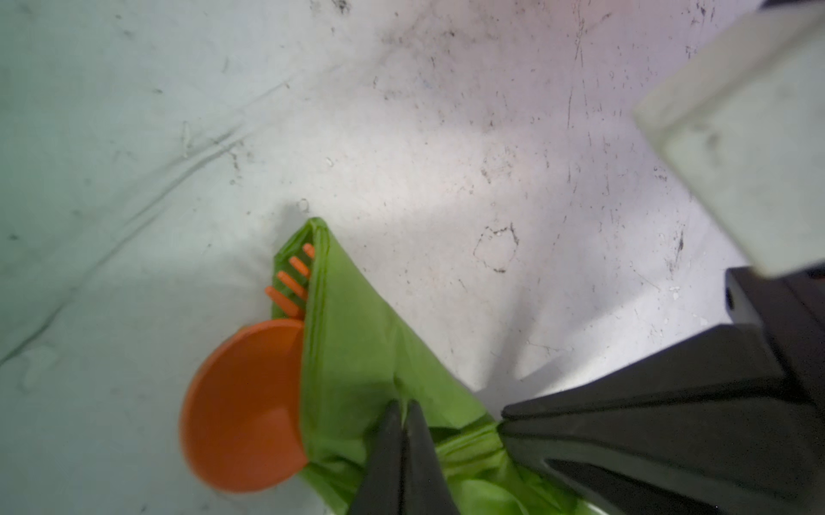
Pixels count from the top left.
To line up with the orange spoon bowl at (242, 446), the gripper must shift left.
